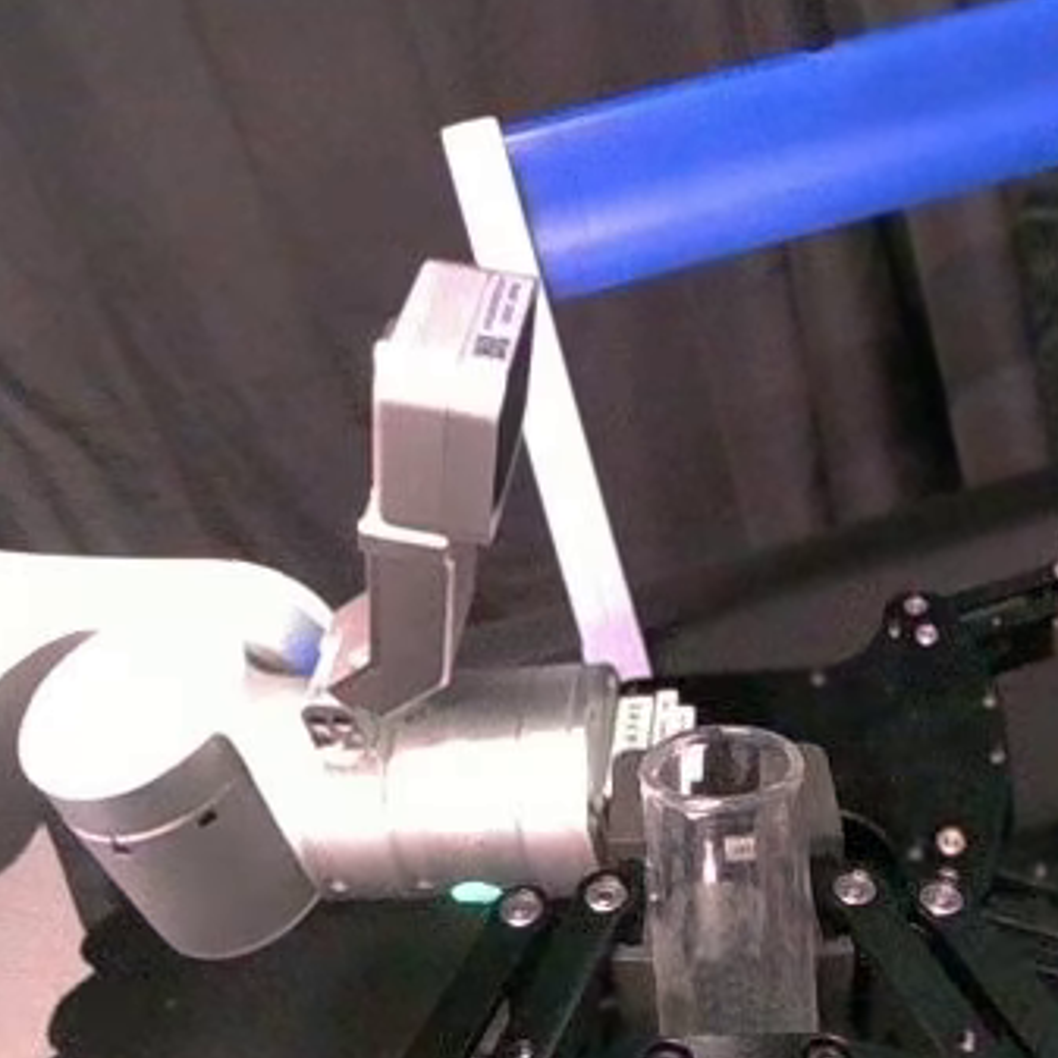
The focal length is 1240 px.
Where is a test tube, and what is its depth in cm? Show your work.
Location: (755, 943)
Opposite edges: (648, 884), (808, 877)
Size in the image = √((808 - 648)² + (884 - 877)²) = 160 px
Actual size ≈ 1.8 cm
Depth = focal length × actual size / size in the image = 1240 × 1.8 / 160 = 13.9 cm
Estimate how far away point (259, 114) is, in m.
1.135
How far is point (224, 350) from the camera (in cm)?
119.7
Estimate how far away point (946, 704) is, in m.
0.299
